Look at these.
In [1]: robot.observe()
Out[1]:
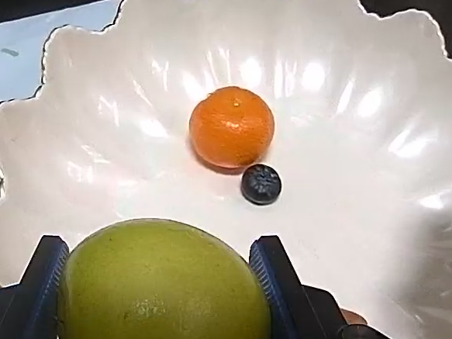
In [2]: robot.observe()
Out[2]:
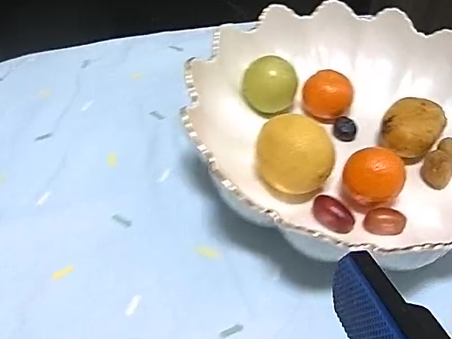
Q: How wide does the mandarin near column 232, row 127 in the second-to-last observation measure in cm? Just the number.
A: 4.7
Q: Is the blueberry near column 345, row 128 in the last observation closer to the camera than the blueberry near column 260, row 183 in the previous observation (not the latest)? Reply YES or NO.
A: NO
